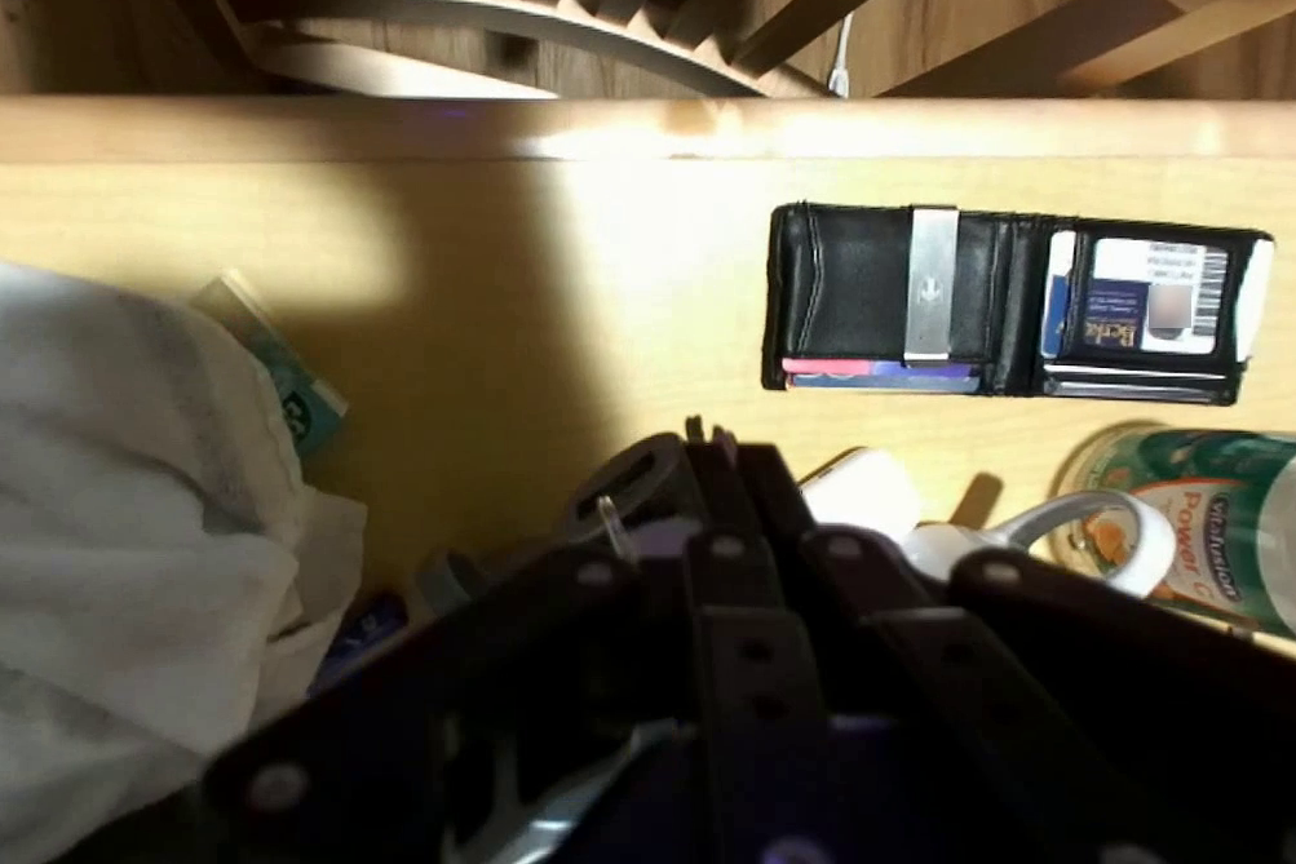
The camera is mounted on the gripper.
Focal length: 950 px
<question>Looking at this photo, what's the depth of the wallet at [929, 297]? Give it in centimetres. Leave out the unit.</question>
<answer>41.4</answer>
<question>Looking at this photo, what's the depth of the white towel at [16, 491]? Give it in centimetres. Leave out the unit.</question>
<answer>27.5</answer>
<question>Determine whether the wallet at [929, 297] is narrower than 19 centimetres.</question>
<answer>Yes</answer>
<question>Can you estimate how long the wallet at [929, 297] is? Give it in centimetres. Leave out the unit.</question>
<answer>23.0</answer>
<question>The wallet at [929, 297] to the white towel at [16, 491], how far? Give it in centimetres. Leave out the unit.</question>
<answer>35.6</answer>
